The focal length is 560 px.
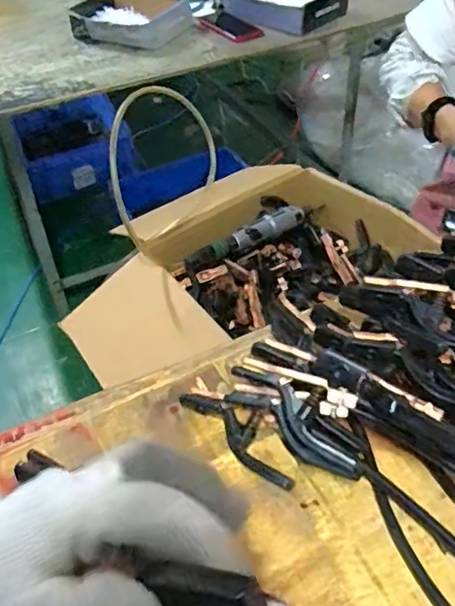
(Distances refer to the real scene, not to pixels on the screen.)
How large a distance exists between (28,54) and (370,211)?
33.03 inches

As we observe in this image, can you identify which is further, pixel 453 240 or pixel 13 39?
pixel 13 39

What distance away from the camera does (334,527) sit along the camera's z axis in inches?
18.43

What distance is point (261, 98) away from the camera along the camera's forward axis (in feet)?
8.866

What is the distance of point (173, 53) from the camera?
46.28 inches

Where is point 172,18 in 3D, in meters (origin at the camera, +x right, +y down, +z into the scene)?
(-0.125, -0.653, 1.197)

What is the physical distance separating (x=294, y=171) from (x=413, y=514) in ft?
2.140

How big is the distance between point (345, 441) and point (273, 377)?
8.2 cm

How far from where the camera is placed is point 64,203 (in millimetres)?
2457

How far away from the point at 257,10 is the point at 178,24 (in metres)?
0.210

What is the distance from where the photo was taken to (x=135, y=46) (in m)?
1.221

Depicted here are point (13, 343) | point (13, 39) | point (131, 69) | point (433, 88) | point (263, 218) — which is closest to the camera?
point (433, 88)

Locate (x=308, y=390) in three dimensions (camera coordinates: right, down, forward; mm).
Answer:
(65, 69, 479)

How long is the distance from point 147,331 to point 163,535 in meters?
0.630

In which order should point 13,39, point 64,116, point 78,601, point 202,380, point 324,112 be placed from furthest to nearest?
1. point 64,116
2. point 324,112
3. point 13,39
4. point 202,380
5. point 78,601

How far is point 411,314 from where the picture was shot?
50.1 cm

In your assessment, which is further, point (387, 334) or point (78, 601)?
point (387, 334)

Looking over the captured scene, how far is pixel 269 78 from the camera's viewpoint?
2640mm

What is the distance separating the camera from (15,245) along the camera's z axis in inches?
86.15

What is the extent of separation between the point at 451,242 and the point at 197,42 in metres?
0.848

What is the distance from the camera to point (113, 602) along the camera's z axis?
0.216m

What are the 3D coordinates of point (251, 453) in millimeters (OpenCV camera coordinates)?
(20, 128, 508)

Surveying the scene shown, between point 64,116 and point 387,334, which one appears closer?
point 387,334
